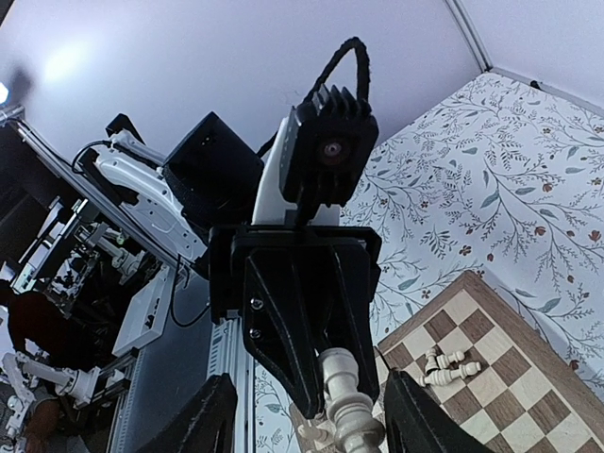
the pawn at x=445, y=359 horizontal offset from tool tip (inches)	5.5 to the right
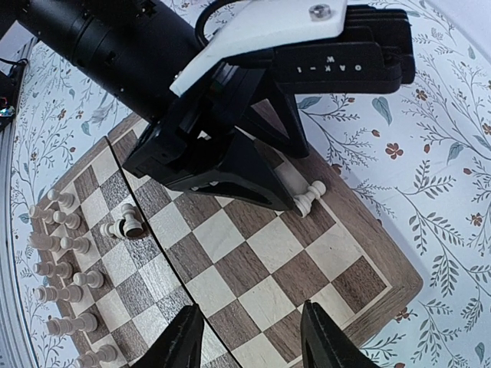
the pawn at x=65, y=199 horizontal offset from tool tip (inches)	7.2 to the left
